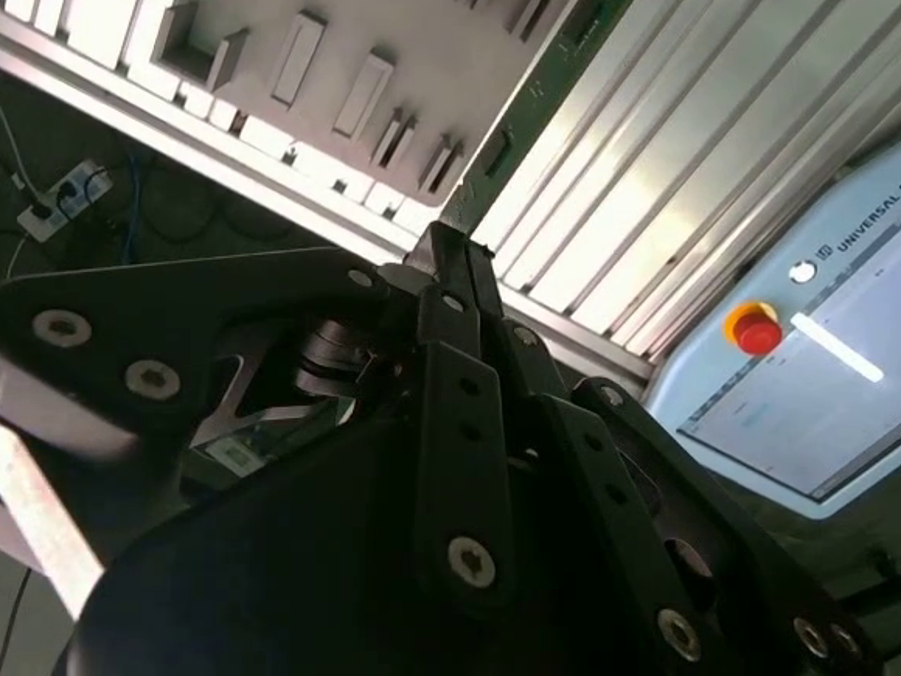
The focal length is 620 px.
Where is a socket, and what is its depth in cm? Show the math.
Location: (39, 229)
Opposite edges: (52, 186), (77, 215)
Size in the image = √((77 - 52)² + (215 - 186)²) = 38 px
Actual size ≈ 7.7 cm
Depth = focal length · actual size / size in the image = 620 · 7.7 / 38 = 125.6 cm
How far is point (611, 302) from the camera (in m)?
0.475
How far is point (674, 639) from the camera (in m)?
0.066
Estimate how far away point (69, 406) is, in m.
0.068
